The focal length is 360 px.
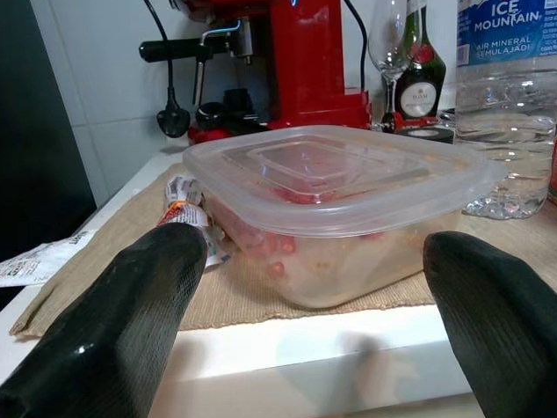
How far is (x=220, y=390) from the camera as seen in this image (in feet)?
0.470

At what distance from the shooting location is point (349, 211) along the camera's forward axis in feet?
0.438

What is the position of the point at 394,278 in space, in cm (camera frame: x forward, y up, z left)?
(17.3, -3.4, -5.7)

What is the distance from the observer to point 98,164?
650 millimetres

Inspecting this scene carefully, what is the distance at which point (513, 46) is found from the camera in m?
0.203

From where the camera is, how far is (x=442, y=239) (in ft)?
0.303

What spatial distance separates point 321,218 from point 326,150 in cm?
13.1

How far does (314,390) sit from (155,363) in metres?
0.095

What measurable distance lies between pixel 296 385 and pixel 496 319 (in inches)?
3.91

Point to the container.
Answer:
(332, 200)

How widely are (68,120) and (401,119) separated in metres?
0.555

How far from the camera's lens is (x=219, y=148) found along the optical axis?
270 millimetres

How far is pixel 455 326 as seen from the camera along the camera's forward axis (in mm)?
85

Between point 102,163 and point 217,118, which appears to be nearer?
point 217,118

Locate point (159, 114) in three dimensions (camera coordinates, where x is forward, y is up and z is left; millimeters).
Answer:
(520, 136, 173)

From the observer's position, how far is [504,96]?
0.218 metres

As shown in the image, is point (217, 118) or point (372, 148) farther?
point (217, 118)

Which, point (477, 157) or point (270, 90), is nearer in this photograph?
point (477, 157)
